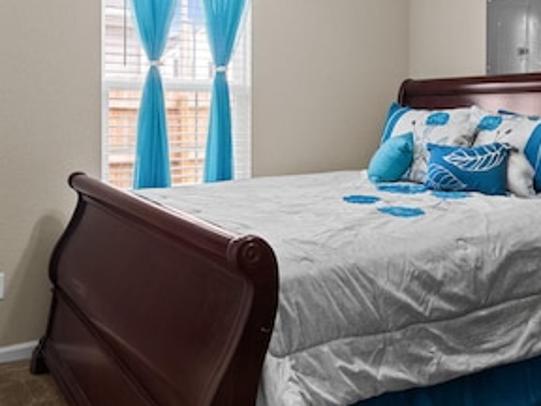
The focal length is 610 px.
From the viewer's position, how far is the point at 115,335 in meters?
1.98

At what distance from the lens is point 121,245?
2143mm

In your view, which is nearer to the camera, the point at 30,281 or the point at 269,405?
the point at 269,405

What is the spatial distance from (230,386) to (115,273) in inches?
34.3

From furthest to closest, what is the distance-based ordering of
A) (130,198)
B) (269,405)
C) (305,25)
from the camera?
(305,25) → (130,198) → (269,405)

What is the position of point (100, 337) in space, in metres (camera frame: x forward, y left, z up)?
(2.12, 0.58, -0.45)

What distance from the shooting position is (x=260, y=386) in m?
1.44

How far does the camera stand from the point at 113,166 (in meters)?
3.16

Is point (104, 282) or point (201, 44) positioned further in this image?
point (201, 44)

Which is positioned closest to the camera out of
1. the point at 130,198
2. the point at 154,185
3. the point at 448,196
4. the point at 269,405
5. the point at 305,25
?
the point at 269,405

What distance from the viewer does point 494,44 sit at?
359 cm

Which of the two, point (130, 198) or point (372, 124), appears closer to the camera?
point (130, 198)

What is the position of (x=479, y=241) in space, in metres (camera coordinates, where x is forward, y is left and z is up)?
(1.95, -0.67, -0.12)

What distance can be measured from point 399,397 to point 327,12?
2.68 metres

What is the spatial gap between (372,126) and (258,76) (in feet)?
3.18

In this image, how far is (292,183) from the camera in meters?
3.04

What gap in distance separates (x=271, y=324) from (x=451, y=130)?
6.26 ft

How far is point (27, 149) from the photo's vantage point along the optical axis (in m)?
2.86

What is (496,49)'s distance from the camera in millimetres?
3584

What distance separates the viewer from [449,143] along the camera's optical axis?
290 centimetres

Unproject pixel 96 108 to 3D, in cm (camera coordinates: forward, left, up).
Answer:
(302, 88, 48)

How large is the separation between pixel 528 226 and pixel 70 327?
180cm

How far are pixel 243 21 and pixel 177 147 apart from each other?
0.83m
